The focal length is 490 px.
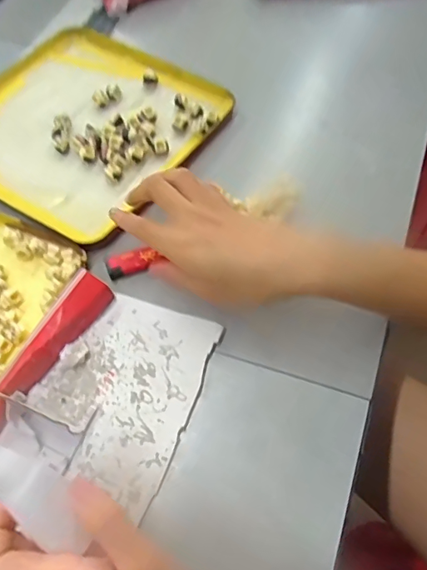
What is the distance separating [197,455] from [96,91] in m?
0.388

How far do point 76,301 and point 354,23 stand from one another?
0.547m

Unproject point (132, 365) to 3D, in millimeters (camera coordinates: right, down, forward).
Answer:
(-62, 63, 378)

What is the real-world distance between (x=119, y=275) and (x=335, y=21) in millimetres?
493

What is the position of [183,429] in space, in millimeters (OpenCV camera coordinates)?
(-21, 105, 349)

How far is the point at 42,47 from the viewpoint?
1.923ft

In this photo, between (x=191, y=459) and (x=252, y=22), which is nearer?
(x=191, y=459)

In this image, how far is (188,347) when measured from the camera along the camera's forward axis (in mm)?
383

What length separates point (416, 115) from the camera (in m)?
0.767

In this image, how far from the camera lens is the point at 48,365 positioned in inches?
14.71

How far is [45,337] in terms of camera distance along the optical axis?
374 millimetres

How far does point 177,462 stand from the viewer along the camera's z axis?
1.113 ft

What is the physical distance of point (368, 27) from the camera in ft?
2.206

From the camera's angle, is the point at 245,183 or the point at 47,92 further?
the point at 245,183

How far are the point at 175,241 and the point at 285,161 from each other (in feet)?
1.911

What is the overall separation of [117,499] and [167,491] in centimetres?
3.4

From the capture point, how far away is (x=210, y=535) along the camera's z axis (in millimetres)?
321

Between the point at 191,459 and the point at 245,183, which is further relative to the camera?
the point at 245,183

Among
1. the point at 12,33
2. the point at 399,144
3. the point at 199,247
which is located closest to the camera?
the point at 199,247

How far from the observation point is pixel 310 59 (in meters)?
0.729

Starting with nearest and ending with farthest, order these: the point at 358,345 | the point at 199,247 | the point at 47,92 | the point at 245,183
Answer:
1. the point at 199,247
2. the point at 358,345
3. the point at 47,92
4. the point at 245,183

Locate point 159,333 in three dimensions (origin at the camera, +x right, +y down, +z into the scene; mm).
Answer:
(-43, 40, 392)

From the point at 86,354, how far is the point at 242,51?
1.770ft
